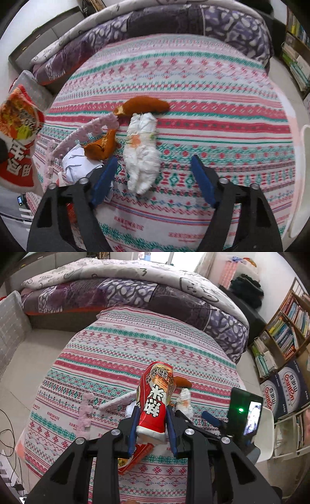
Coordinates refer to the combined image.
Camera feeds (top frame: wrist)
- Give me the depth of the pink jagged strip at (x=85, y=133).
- 6.2 inches
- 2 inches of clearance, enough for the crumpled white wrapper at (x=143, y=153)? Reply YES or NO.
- YES
